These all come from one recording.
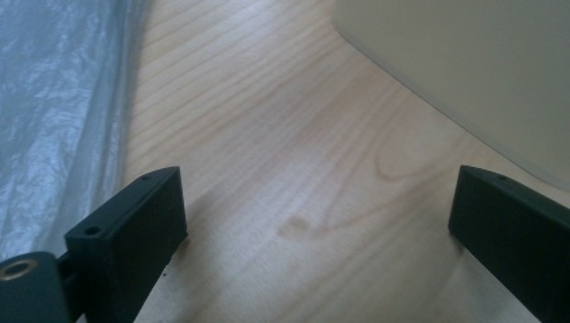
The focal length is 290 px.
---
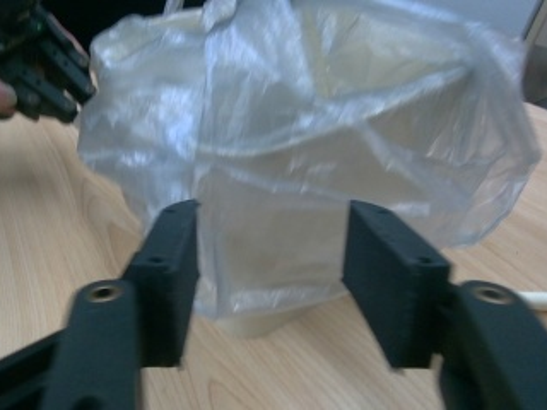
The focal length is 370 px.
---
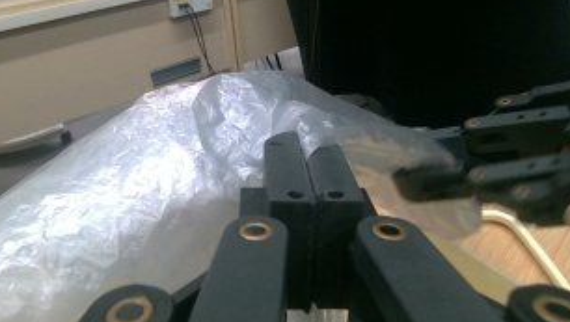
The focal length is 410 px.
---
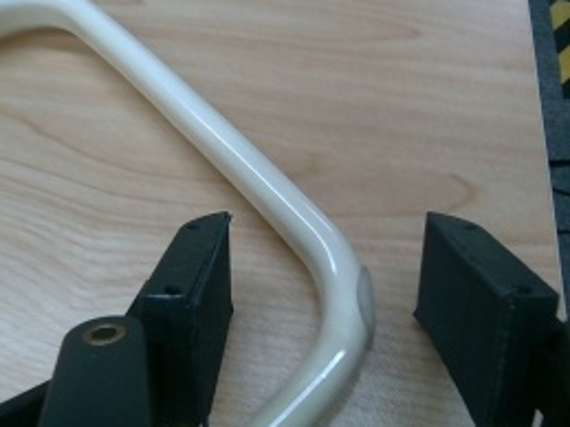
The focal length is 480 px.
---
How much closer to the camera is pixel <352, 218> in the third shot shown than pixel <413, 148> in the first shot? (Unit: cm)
3.0
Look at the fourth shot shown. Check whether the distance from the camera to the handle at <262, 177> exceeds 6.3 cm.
Yes
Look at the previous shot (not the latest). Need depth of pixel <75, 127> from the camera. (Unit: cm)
193.9
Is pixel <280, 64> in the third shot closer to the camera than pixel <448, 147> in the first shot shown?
No
